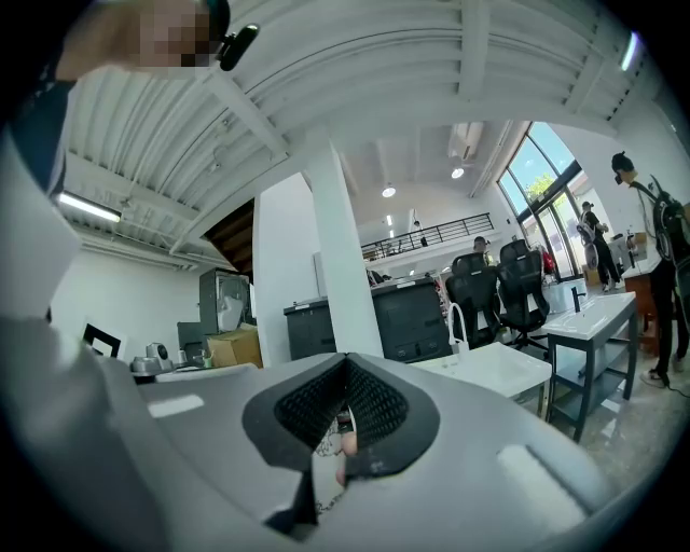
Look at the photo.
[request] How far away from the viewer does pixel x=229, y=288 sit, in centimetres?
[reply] 182.1
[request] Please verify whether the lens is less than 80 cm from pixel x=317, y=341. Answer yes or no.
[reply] no
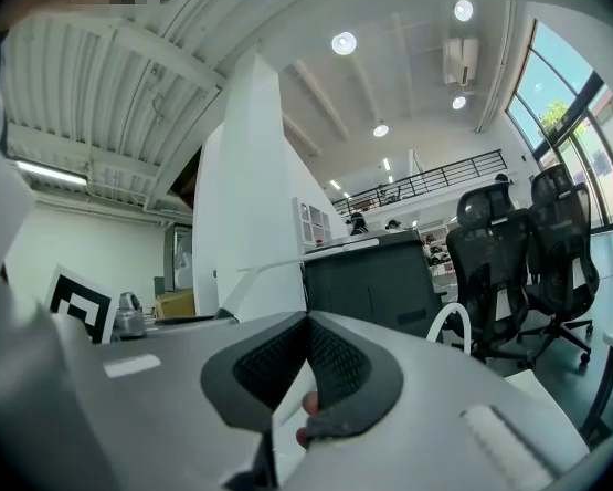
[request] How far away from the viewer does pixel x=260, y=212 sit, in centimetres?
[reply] 51.9
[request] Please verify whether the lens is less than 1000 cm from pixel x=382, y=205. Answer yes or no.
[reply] yes
